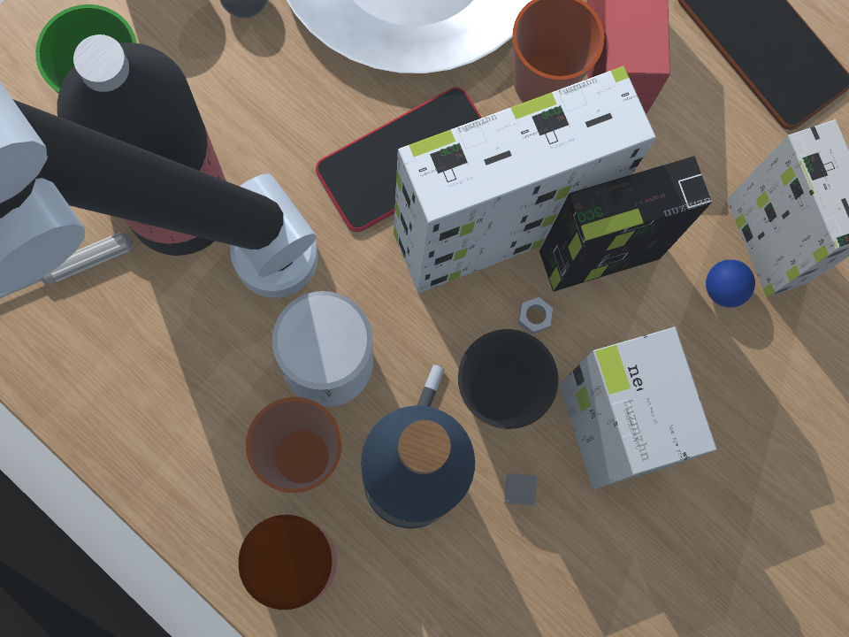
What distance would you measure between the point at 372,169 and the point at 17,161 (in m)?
0.55

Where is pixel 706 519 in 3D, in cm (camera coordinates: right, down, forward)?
(22.8, 16.3, 102.5)

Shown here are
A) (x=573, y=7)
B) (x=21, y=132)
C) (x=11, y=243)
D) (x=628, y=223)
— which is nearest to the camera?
(x=21, y=132)

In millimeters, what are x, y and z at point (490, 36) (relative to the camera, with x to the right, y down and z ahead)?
(56, -240, 1078)

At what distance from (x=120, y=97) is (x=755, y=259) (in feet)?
1.80

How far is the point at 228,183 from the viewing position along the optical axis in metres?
0.84

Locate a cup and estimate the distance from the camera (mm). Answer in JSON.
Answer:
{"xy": [294, 444], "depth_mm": 1021}

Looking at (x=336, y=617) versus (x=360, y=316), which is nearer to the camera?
(x=360, y=316)

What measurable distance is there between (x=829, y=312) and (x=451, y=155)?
40.2 cm

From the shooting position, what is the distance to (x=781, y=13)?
3.623 ft

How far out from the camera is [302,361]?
3.041 ft

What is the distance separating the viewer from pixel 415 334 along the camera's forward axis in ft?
3.43

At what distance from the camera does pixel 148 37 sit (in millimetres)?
1087

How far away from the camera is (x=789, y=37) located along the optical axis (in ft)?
3.61

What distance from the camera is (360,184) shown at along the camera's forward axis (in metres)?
1.06

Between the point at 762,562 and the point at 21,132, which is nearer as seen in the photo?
the point at 21,132

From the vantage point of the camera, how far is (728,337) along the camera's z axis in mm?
1055

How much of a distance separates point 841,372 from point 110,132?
0.62m
